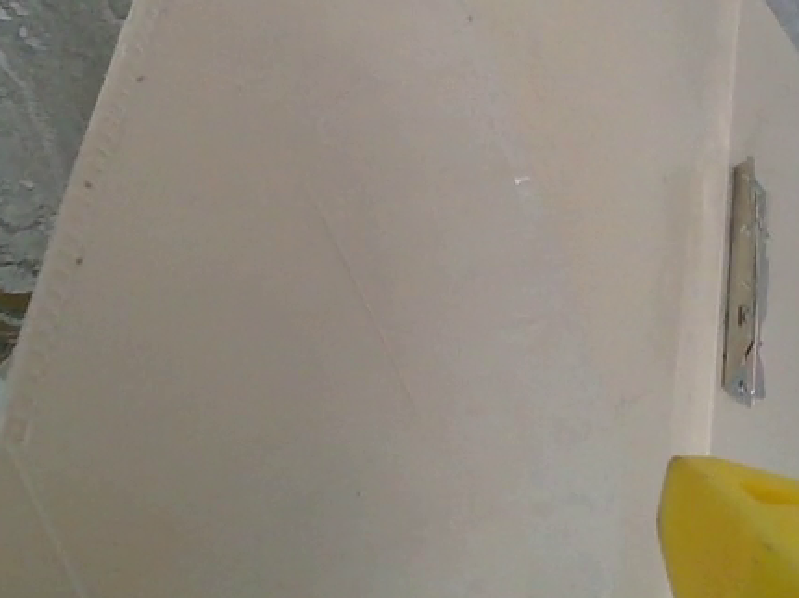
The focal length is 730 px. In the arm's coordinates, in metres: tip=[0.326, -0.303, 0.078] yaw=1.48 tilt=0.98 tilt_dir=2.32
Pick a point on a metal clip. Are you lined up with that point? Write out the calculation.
Metal clip: pixel (748, 202)
Where the gripper would land, going straight down: (191, 465)
Gap right in the image: about 0.241 m
Gap up in the image: about 0.088 m
Image right, in the arm's axes = (cos(yaw), sin(yaw)) = (cos(1.48), sin(1.48)) = (0.091, 0.996)
Image up, in the arm's axes = (-sin(yaw), cos(yaw)) = (-0.996, 0.091)
Move = gap right * image right + gap up * image up = 0.241 * (0.091, 0.996) + 0.088 * (-0.996, 0.091) = (-0.066, 0.248) m
New position = tip + move = (0.326, -0.303) + (-0.066, 0.248) = (0.260, -0.055) m
Length of the move = sqrt((-0.066)^2 + 0.248^2) = 0.257 m
Lined up (within 0.02 m)? 0.257 >= 0.02, so no
